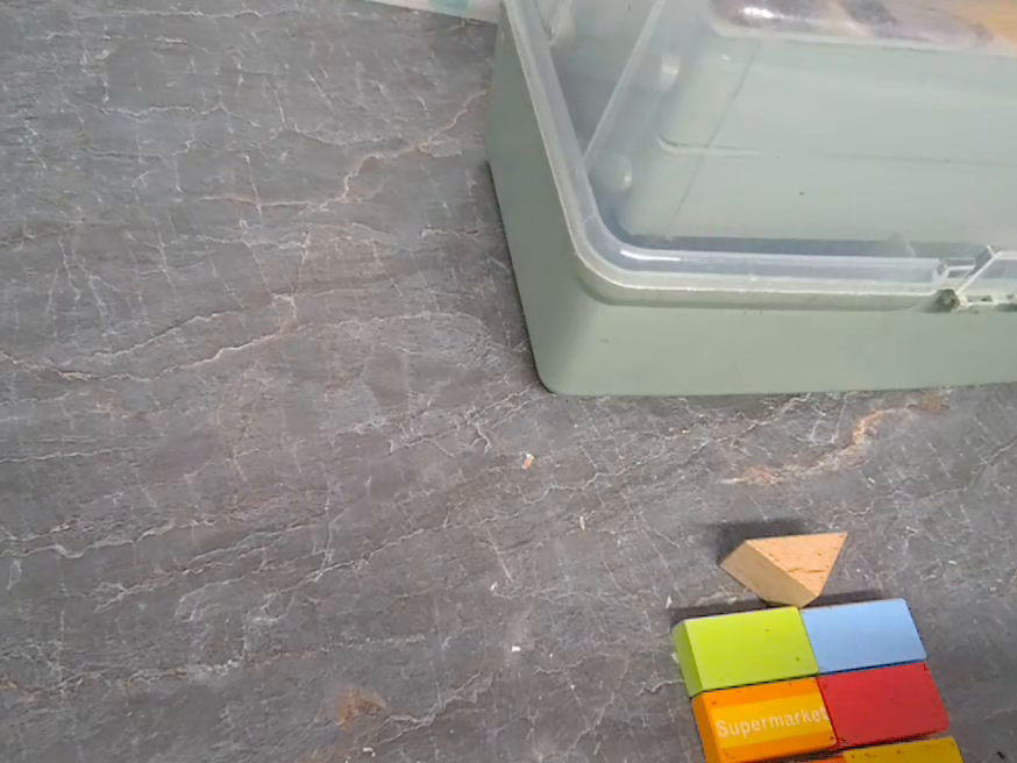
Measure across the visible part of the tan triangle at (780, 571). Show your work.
Physical span ≈ 4.7 cm
Edge pixels: (728, 574), (832, 569)
Span in pixels = √((832 - 728)² + (574 - 569)²) = 104 px
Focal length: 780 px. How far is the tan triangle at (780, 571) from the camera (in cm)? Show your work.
Depth = focal length × physical span / span in pixels = 780 × 4.7 / 104 = 35.2 cm
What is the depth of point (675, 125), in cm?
28.7
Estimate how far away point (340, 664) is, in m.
0.330
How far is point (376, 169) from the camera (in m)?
0.469
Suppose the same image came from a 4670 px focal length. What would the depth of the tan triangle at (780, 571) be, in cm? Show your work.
Depth = focal length × physical span / span in pixels = 4670 × 4.7 / 104 = 211.0 cm
